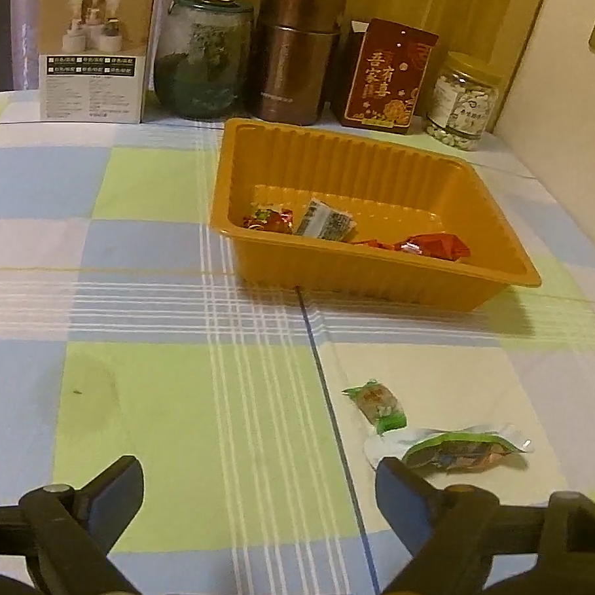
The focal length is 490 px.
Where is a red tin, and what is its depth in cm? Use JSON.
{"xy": [385, 76], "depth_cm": 59.0}
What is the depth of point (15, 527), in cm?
8.4
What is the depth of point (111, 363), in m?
0.319
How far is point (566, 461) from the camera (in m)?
0.320
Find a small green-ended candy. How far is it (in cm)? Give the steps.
Location: (379, 405)
Edges: (361, 385), (398, 428)
Size in pixels = √((398 - 361)² + (428 - 385)²) = 57 px
Actual size ≈ 3.9 cm
Distance from the camera = focal length × actual size / size in pixels = 490 × 3.9 / 57 = 33.5 cm
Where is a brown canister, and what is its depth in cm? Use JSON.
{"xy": [297, 50], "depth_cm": 54.5}
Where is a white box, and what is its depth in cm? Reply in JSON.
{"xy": [97, 50], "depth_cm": 47.5}
